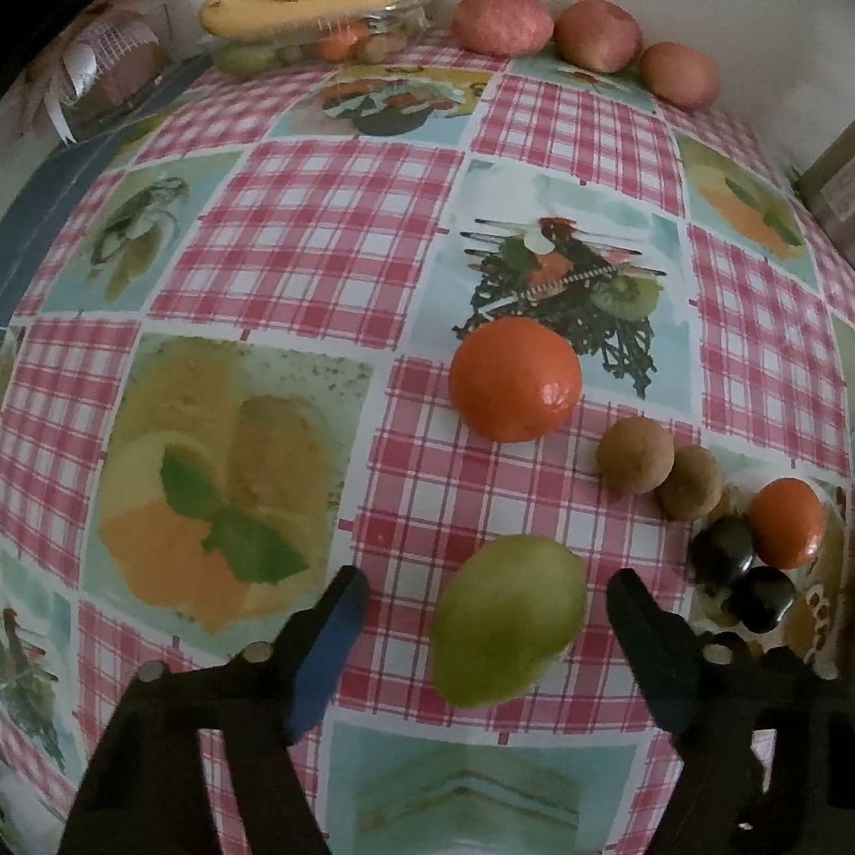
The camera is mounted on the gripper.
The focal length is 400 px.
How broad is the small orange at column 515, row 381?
The real-world width of the small orange at column 515, row 381 is close to 0.037m.
